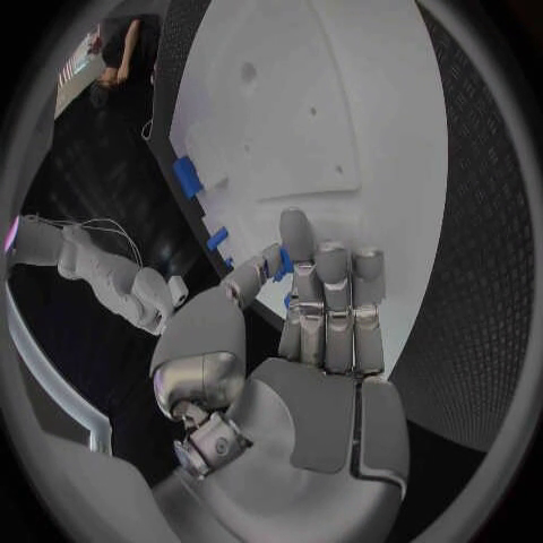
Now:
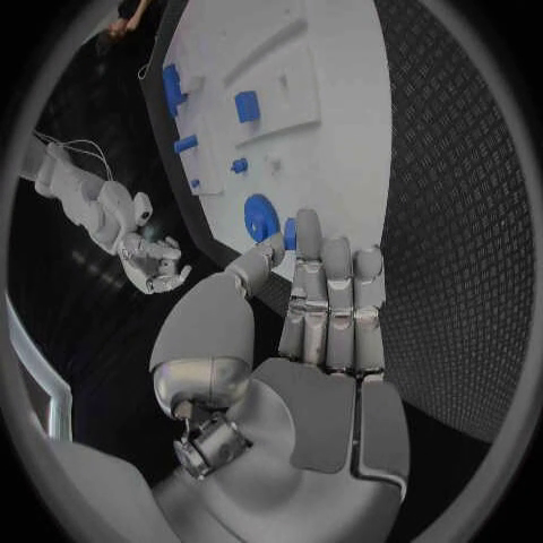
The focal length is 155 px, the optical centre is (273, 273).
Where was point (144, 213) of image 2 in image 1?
[181, 296]
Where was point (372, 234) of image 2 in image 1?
[396, 347]
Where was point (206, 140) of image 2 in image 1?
[237, 233]
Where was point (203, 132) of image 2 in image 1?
[233, 226]
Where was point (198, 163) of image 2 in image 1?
[230, 247]
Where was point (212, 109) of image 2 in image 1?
[241, 212]
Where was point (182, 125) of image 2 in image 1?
[204, 203]
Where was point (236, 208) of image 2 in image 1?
[275, 291]
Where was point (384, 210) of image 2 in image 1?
[406, 339]
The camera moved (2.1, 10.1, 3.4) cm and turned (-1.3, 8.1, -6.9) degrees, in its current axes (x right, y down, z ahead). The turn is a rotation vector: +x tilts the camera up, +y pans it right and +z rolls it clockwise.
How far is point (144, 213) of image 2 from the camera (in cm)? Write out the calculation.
In image 1: (181, 296)
Lens distortion: too large to triangulate
Depth ≈ 24.3 cm
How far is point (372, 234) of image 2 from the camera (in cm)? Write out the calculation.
In image 1: (396, 347)
Lens distortion: too large to triangulate
Depth ≈ 11.3 cm
